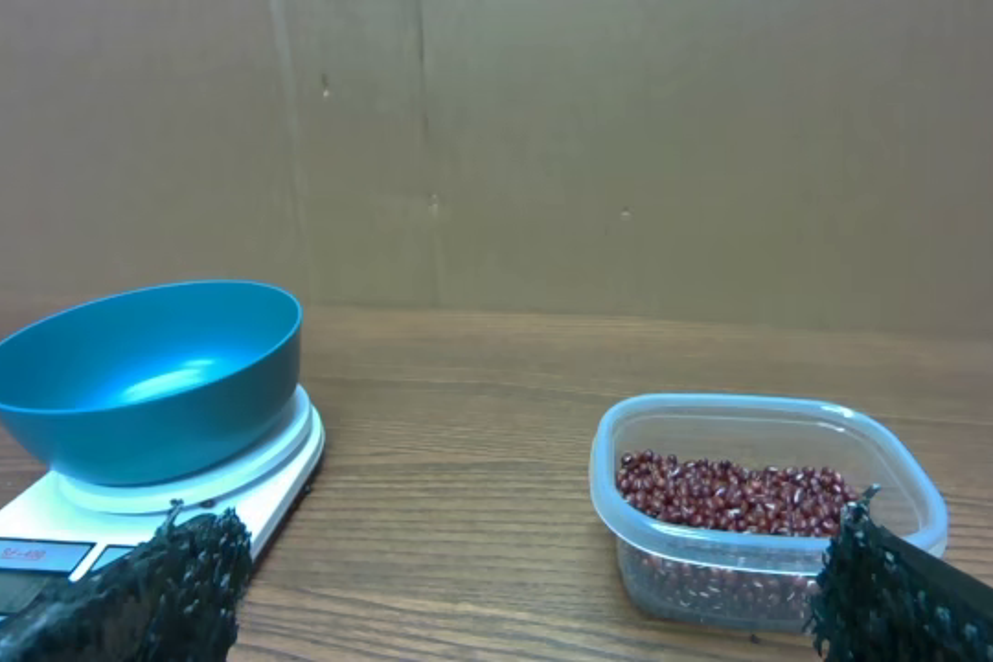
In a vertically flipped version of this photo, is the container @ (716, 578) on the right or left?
right
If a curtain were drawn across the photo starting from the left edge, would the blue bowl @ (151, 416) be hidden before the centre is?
yes
